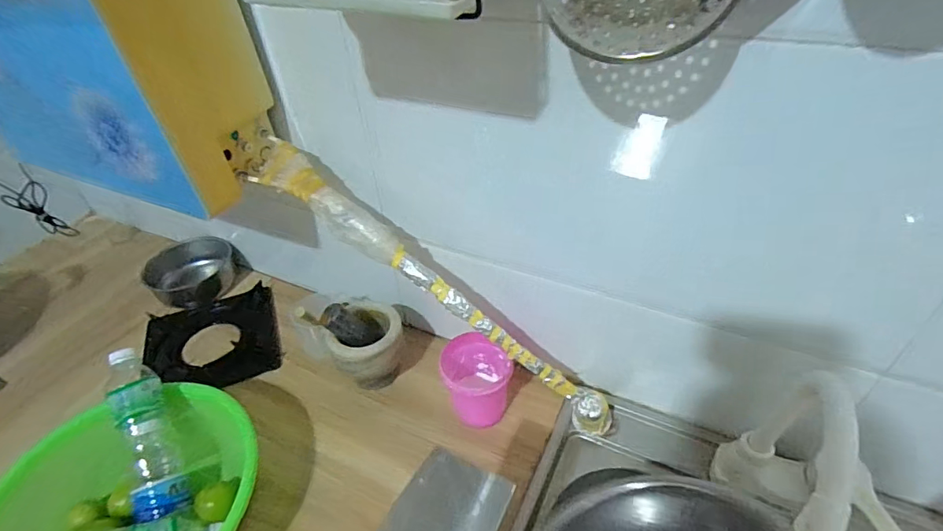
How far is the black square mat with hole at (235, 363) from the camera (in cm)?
81.7
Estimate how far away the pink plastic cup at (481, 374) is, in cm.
67.5
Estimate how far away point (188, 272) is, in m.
0.911
